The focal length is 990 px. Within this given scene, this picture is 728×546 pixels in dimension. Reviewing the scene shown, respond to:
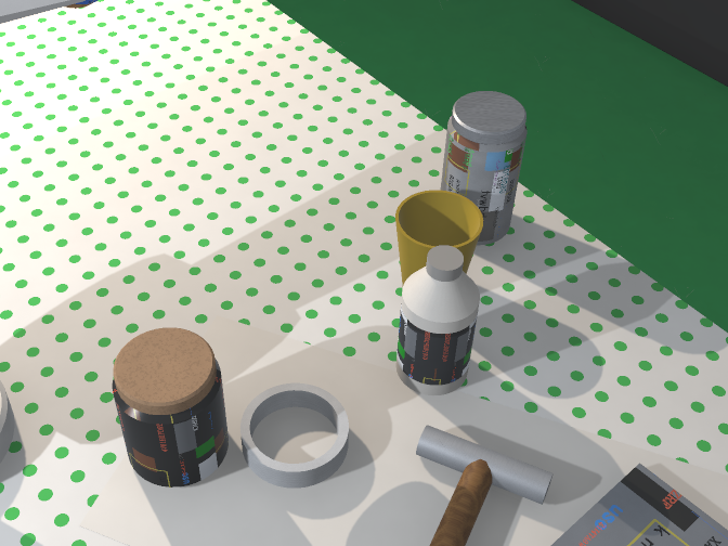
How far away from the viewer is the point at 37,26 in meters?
1.311

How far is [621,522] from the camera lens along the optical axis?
79.7 cm

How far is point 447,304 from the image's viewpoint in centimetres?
82.2

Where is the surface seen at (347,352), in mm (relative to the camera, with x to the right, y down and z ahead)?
(-16, 74, 927)

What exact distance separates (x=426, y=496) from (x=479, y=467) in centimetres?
5.1

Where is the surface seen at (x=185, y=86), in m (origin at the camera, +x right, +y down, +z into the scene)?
(-0.222, -0.233, 1.222)

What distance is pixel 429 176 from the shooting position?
3.648 feet

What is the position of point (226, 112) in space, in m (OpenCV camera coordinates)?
(-0.165, -0.194, 1.187)

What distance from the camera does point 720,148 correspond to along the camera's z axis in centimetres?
221.5

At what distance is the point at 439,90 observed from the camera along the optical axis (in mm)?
2346

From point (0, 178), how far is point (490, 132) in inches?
21.57

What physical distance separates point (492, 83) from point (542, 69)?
14.1cm

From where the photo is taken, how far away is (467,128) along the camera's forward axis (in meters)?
0.935

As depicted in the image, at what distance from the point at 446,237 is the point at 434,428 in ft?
0.717

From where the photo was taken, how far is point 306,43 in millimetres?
1296

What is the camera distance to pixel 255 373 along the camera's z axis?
0.905 metres
